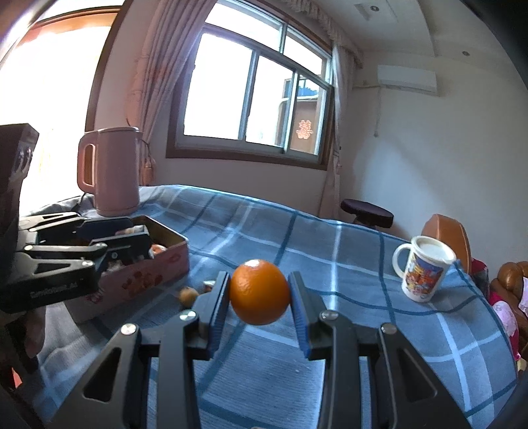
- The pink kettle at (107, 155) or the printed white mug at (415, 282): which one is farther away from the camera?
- I'd go with the pink kettle.
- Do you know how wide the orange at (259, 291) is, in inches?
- That'd be about 1.3 in.
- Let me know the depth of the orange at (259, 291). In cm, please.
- About 10.1 cm.
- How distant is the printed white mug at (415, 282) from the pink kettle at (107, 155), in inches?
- About 27.8 in, straight-line.
